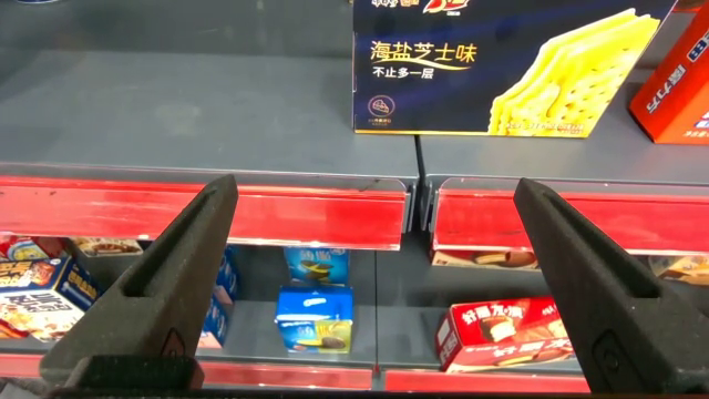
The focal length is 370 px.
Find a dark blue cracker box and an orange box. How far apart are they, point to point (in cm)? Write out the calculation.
Dark blue cracker box: at (213, 336), depth: about 51.2 cm
Orange box: at (670, 101), depth: about 23.1 cm
Gap in the image plane: about 47.3 cm
Depth gap = 51.2 - 23.1 = 28.1 cm
Distance = sqrt(gap in the image plane^2 + depth gap^2) = sqrt(47.3^2 + 28.1^2) = 55.0 cm
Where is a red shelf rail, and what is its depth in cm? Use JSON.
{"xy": [340, 217], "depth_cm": 22.9}
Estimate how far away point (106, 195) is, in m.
0.23
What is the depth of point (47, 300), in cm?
45.2
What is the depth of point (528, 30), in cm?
19.4
